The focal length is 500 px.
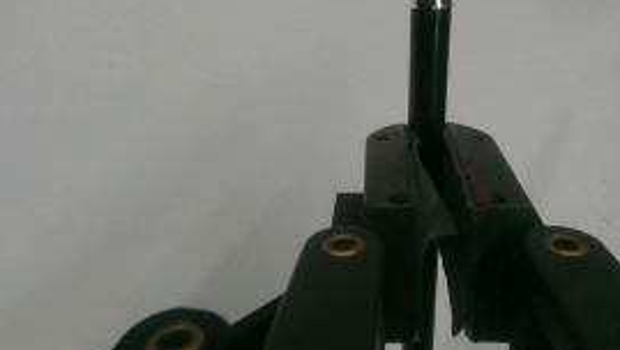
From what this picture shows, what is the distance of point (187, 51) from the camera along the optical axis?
0.212m

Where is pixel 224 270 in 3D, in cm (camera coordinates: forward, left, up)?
(17.6, 2.8, -3.2)

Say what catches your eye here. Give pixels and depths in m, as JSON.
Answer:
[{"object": "thin black stick", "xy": [429, 49], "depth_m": 0.078}]

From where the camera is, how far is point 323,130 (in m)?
0.199

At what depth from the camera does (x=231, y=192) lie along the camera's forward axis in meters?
0.187

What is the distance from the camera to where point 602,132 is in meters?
0.203

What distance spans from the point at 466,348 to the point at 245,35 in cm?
15.2

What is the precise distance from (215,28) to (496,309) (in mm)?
179

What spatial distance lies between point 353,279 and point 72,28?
0.195m

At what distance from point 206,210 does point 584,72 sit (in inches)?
6.96

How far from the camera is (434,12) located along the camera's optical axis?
0.075 metres

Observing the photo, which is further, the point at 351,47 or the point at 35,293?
the point at 351,47

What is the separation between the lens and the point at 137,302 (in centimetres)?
17.1

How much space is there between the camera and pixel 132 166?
0.624 feet

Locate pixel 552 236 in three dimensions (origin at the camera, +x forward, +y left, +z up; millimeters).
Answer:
(70, -35, -9)

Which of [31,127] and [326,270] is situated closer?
[326,270]

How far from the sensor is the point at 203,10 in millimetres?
222

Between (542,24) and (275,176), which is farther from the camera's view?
(542,24)
